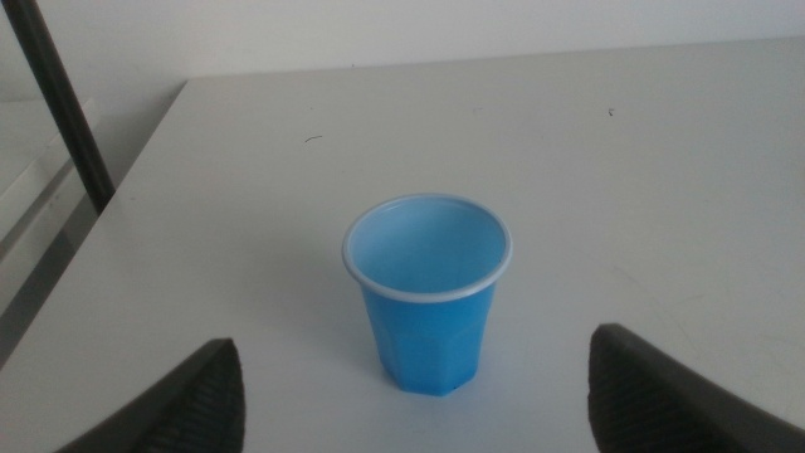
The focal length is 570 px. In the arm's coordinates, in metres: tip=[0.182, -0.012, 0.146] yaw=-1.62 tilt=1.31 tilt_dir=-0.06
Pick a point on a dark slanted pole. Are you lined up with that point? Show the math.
Dark slanted pole: at (57, 101)
Spot straight below the gripper: below the picture
Gap right in the picture ≈ -0.243 m
Gap up in the picture ≈ 0.301 m
Picture right, in the arm's axes = (cos(yaw), sin(yaw)) = (cos(-1.62), sin(-1.62)) = (-0.049, -0.999)
Picture up, in the arm's axes = (-sin(yaw), cos(yaw)) = (0.999, -0.049)
Move = gap right × picture right + gap up × picture up = -0.243 × (-0.049, -0.999) + 0.301 × (0.999, -0.049) = (0.313, 0.228) m
Target = tip + move = (0.182, -0.012) + (0.313, 0.228) = (0.495, 0.216) m
Distance to move = √(0.313² + 0.228²) = 0.387 m
Lined up (within 0.02 m)? 0.387 ≥ 0.02, so no
